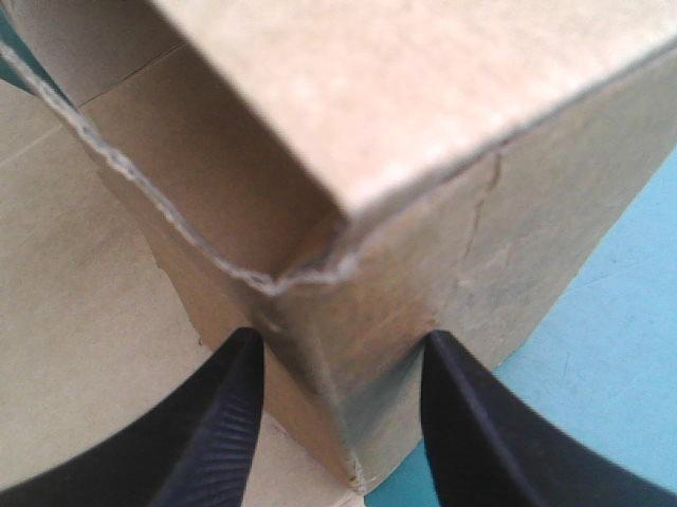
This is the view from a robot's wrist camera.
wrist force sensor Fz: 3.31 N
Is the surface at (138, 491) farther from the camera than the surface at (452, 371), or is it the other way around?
the surface at (452, 371)
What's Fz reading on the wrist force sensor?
The wrist force sensor reads 3.31 N on Fz.
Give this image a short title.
Gripper at cardboard box corner
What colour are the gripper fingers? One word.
Black
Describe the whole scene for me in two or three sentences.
Two black gripper fingers reach up from the bottom of the frame on either side of the corner of a brown cardboard box. The box is open on one side, with flaps spread out at the left and top. A blue surface is visible on the right.
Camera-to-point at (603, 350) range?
9.2 inches
